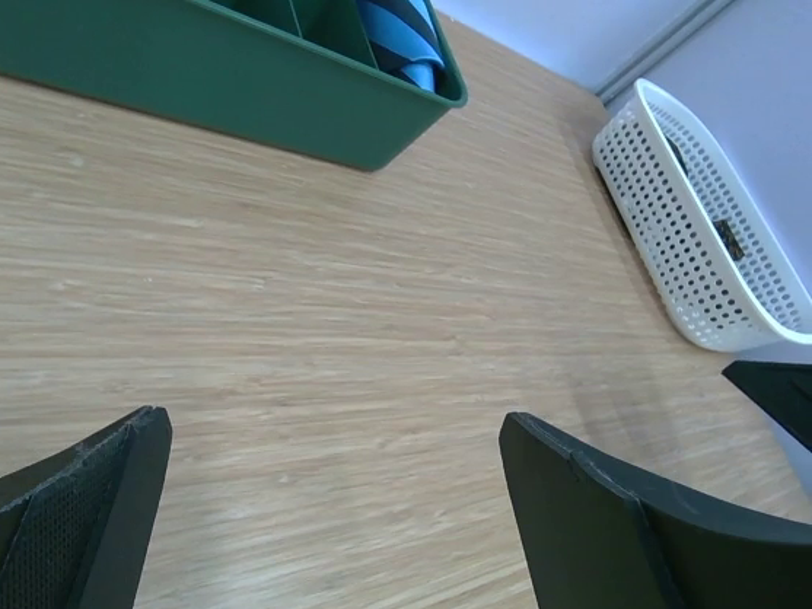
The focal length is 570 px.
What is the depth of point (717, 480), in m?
0.548
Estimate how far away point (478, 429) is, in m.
0.376
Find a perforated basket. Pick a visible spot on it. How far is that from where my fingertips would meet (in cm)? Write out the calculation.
Where the fingertips would meet: at (334, 423), depth: about 14.9 cm
Perforated basket: at (732, 306), depth: about 58.4 cm
Ahead = object depth - fingertip depth = 58.4 - 14.9 = 43.5 cm
Right of the fingertips: about 40.1 cm
Down from the fingertips: about -6.6 cm
Total distance = sqrt(ahead^2 + right^2 + down^2) = sqrt(43.5^2 + 40.1^2 + (-6.6)^2) = 59.5 cm
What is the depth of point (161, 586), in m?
0.226
